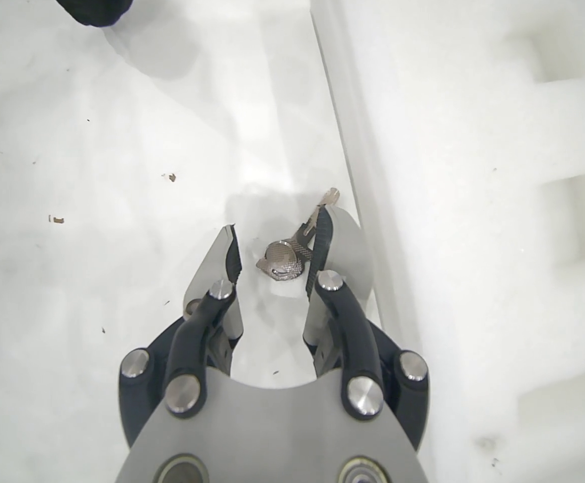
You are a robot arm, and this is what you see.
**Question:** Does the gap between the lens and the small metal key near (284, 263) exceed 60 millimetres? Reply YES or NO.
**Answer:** YES

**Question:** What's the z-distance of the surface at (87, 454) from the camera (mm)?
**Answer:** 152

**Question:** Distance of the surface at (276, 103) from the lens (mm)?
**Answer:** 136

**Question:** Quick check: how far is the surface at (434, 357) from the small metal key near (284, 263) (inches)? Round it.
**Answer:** 3

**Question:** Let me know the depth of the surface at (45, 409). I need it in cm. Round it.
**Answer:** 15

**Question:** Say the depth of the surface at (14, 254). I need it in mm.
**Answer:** 145

